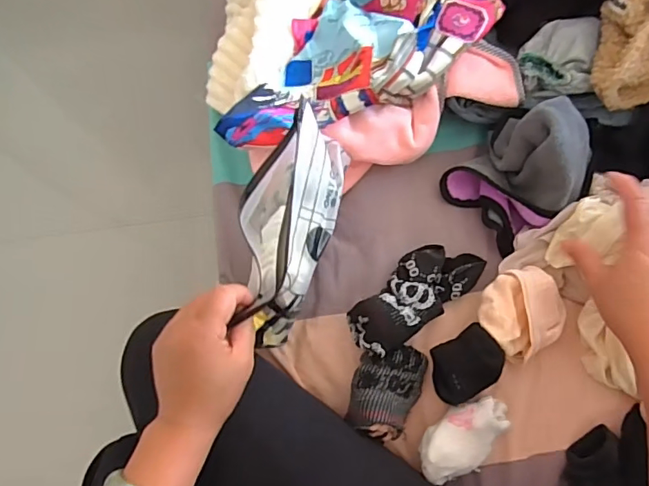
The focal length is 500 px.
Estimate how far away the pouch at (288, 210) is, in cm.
48.3
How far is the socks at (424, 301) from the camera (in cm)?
51.1
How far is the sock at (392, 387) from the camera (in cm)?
49.6
